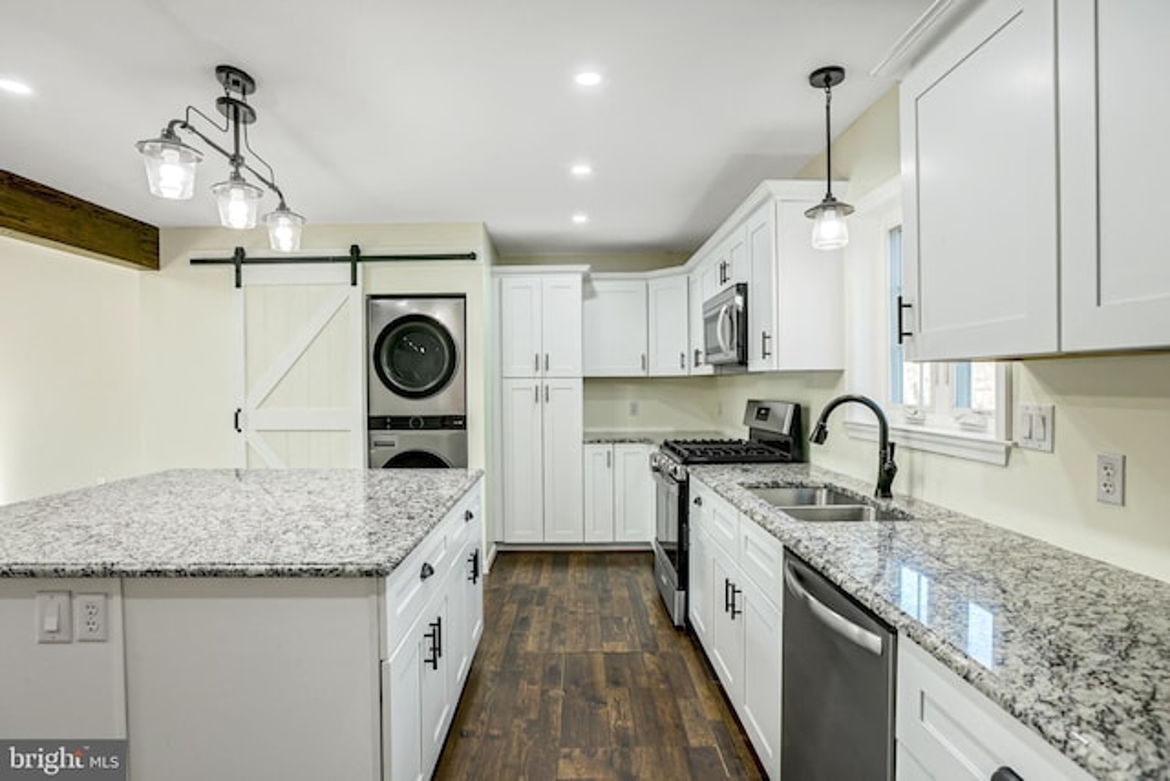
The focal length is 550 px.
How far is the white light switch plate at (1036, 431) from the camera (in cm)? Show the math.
Opposite edges: (1034, 404), (1034, 450)
Physical size ≈ 12.4 cm
Size in pixels = 450 - 404 = 46 px
Depth = focal length × physical size / size in pixels = 550 × 12.4 / 46 = 148.3 cm
